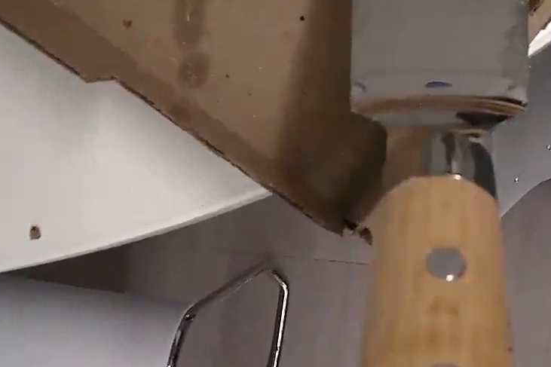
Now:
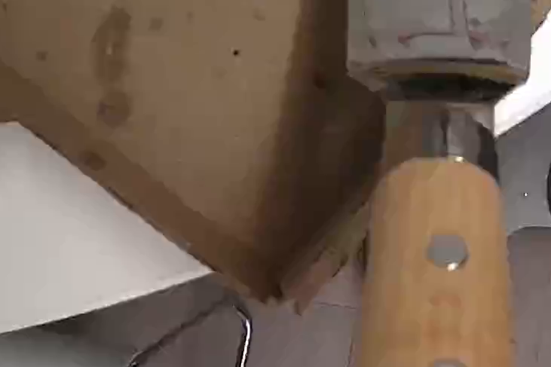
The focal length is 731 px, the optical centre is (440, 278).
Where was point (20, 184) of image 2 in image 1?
[111, 112]
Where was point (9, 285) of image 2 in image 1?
[105, 204]
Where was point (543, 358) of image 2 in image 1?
out of view
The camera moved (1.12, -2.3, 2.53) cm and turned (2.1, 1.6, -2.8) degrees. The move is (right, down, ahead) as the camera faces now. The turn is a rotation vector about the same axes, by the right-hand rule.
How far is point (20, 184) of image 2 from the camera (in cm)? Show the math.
Same point in image 1: (111, 112)
Lens distortion: too large to triangulate
Depth by eye: about 20.2 cm
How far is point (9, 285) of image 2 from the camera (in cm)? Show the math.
Same point in image 1: (105, 204)
Lens distortion: too large to triangulate
Depth by eye: about 20.3 cm
